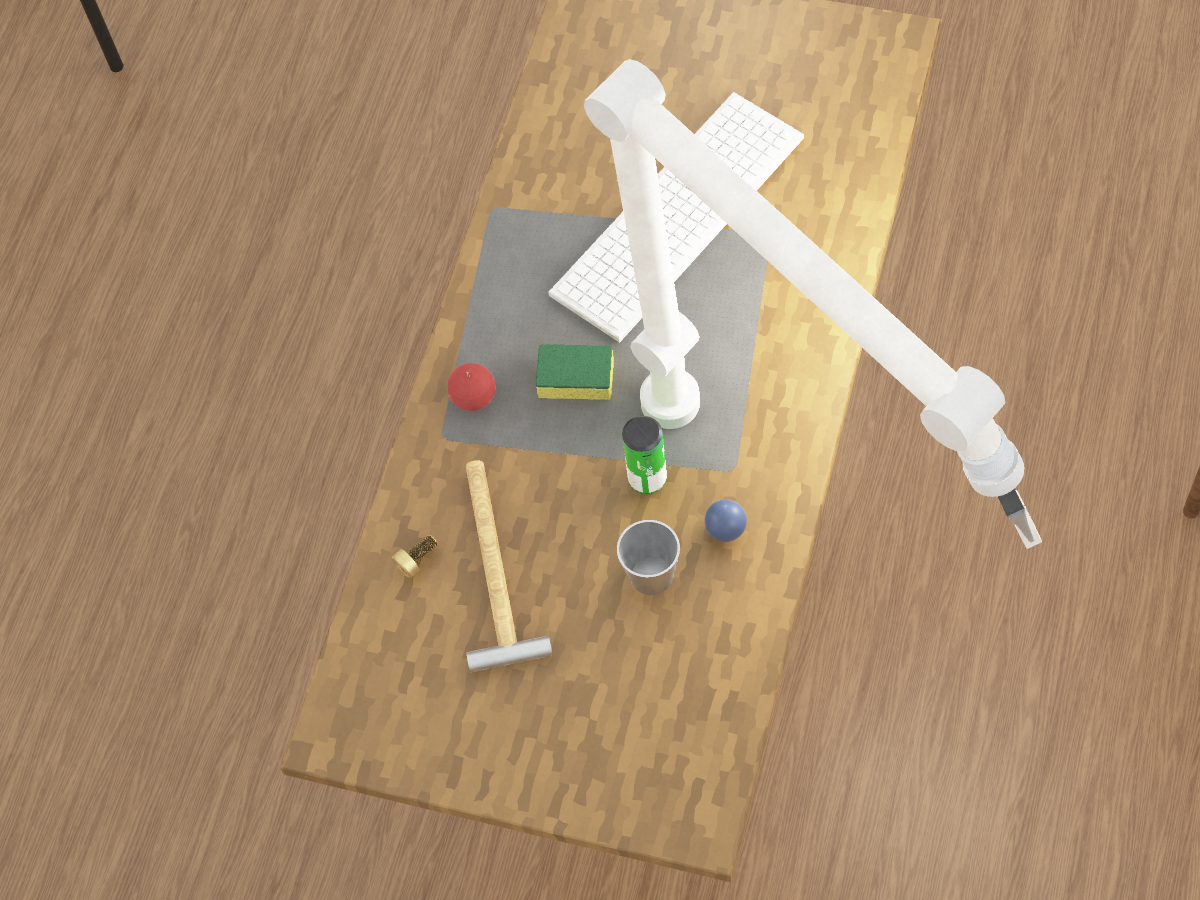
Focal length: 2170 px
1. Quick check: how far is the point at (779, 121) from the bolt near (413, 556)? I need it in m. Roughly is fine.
0.9 m
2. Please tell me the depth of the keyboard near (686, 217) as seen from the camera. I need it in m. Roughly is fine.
3.1 m
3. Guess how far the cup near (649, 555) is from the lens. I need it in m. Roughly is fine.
2.9 m
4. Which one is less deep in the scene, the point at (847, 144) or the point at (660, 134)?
the point at (660, 134)
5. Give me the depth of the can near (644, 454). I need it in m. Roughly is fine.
2.8 m
